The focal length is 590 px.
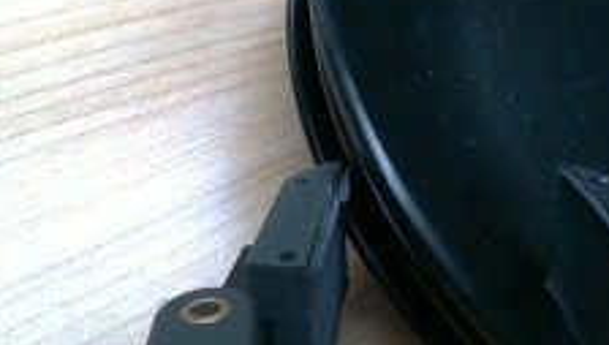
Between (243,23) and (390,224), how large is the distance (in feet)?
0.283

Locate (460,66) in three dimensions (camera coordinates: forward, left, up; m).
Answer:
(0.146, -0.040, 0.027)

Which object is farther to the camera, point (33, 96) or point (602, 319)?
point (33, 96)

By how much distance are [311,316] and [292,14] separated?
0.243 feet

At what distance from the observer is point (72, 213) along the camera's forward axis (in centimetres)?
12.9

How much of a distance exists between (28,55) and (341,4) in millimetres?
72

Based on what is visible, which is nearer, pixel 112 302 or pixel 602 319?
pixel 602 319

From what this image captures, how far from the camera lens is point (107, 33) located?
0.150m

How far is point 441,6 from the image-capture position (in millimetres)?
155

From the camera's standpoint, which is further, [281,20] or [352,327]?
[281,20]

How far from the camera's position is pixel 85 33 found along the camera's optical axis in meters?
0.149

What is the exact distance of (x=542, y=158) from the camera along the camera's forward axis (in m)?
0.140

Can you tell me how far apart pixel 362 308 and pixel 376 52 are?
0.188ft

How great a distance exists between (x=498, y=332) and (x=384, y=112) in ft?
0.161

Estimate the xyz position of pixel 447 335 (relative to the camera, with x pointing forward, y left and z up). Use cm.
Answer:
(9.7, -2.4, -2.8)

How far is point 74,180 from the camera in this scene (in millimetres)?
132

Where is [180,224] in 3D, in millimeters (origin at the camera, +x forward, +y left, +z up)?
(133, 26, -11)

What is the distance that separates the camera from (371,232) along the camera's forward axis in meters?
0.100

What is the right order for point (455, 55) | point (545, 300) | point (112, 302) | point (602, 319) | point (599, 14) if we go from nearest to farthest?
point (602, 319) < point (545, 300) < point (112, 302) < point (455, 55) < point (599, 14)

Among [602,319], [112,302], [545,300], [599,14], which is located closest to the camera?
[602,319]

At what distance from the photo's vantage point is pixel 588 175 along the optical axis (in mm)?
90

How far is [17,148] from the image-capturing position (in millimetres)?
132

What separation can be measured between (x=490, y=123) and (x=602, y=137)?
0.040 m
